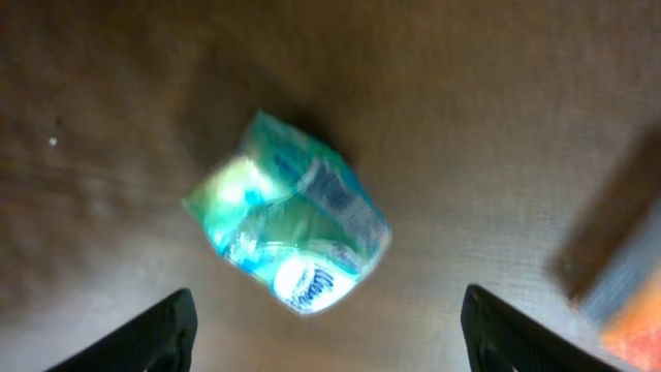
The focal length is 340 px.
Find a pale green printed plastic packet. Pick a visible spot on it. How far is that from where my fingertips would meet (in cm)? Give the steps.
Where the fingertips would meet: at (328, 305), depth ≈ 9.5 cm
Pale green printed plastic packet: at (283, 208), depth ≈ 10.8 cm
Ahead = object depth - fingertip depth = 10.8 - 9.5 = 1.3 cm
Right of the fingertips ≈ -1.5 cm
Down from the fingertips ≈ -2.7 cm
Distance = √(ahead² + right² + down²) = √(1.3² + (-1.5)² + (-2.7)²) = 3.4 cm
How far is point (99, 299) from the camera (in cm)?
19.1
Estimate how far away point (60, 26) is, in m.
0.145
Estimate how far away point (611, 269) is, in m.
0.148
